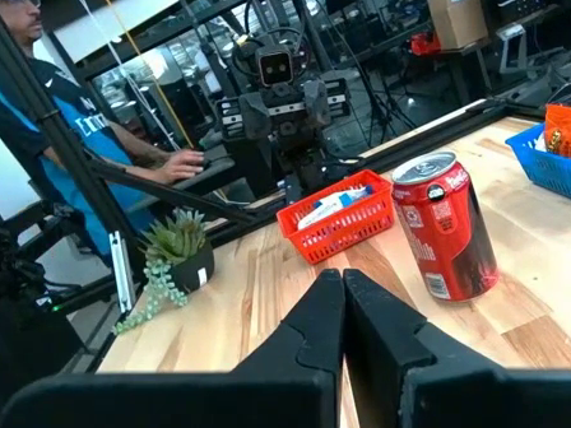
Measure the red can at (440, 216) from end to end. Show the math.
Physical size ≈ 12.7 cm
Opposite edges: (421, 157), (468, 299)
Size in pixels = √((468 − 421)² + (299 − 157)²) = 150 px
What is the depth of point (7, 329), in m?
2.319
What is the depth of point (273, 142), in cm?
71.6
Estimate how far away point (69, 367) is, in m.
2.621
